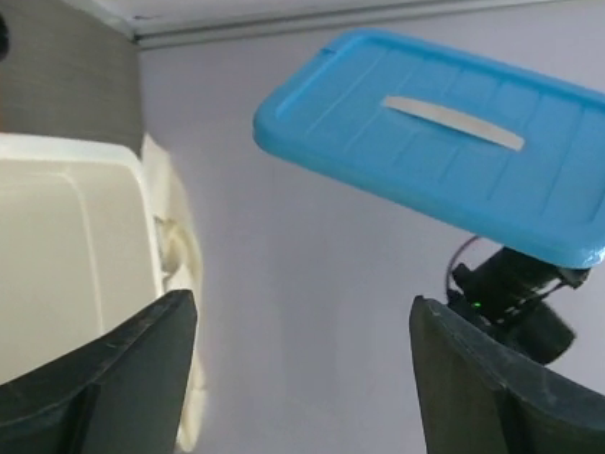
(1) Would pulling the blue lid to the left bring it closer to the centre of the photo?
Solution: Yes
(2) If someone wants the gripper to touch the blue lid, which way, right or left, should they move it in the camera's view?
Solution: Right
